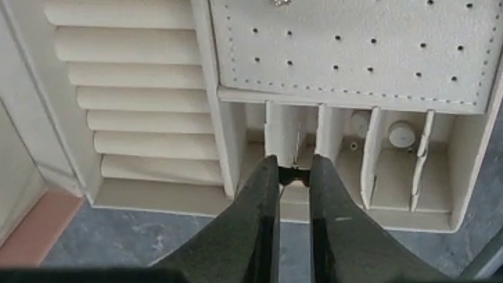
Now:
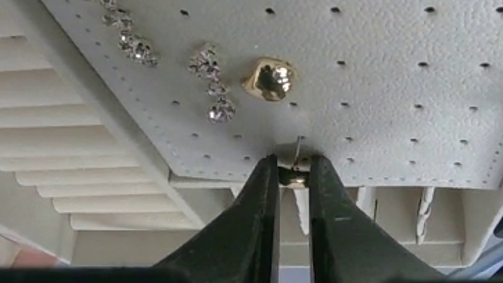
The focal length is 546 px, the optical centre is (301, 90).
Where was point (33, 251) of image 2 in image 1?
[60, 192]
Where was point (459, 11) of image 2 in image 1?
out of view
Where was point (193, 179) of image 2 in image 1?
[237, 90]
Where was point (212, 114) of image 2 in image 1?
out of view
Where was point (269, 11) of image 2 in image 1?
out of view
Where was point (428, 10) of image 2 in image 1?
out of view
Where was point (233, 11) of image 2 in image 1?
out of view
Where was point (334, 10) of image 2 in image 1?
out of view
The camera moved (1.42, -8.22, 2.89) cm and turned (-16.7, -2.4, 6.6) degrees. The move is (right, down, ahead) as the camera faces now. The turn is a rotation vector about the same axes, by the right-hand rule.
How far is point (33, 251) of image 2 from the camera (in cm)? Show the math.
Same point in image 1: (60, 192)
Lens distortion: small
Without the rotation = (60, 192) rotated by (16.7, 2.4, -6.6) degrees = (95, 56)
Disparity in y = 56 − 251 = -195 px
Pixels from centre = 56 − 90 = -34 px
Depth = (focal length × move down − pixels from centre × move ahead) / disparity = (546 × (-8.22) − (-34) × 2.89) / (-195) = (-4488.12 − (-98.26)) / (-195) = -4389.86 / (-195) = 22.5 cm
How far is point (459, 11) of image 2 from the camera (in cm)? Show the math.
Same point in image 1: out of view, so can't triangulate
Depth by eye ≈ 9.3 cm
